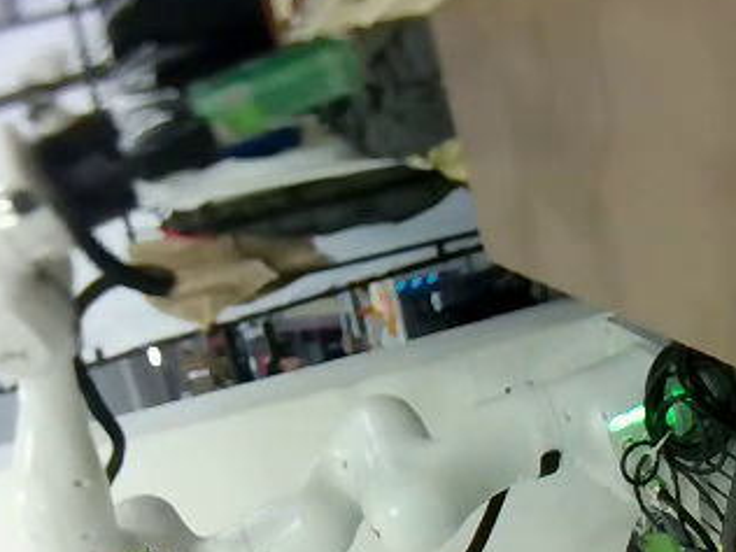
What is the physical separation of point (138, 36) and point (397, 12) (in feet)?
3.45

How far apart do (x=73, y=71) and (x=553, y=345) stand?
147.9 centimetres

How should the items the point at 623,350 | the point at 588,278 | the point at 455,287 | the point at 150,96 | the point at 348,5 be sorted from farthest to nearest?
the point at 455,287 → the point at 150,96 → the point at 623,350 → the point at 348,5 → the point at 588,278

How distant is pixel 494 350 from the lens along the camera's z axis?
2.14 meters

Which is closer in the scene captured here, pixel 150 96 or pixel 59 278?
pixel 59 278

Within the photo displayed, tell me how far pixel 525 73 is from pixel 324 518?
53.3 cm

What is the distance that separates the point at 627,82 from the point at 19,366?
1.861 feet

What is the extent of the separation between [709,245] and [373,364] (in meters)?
1.62

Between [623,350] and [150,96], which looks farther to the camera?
[150,96]

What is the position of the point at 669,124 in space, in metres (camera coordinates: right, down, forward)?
(0.212, -0.107, 0.563)

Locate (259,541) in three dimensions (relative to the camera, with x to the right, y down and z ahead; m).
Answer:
(-0.122, 0.299, 0.914)

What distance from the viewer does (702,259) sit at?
56.6cm

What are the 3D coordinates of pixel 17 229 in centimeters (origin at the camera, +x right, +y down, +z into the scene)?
(-27.9, -3.8, 63.3)

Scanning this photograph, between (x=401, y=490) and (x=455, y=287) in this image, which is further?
(x=455, y=287)

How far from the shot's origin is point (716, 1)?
1.508ft

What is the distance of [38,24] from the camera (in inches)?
83.00

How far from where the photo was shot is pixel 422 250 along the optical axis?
7.896ft

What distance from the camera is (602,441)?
946 millimetres

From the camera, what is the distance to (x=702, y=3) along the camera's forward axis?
1.560 ft

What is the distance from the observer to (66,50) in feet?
7.00

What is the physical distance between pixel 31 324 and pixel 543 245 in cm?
53.0

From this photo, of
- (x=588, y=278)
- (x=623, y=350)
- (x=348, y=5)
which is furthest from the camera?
(x=623, y=350)

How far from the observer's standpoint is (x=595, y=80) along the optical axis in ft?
2.19
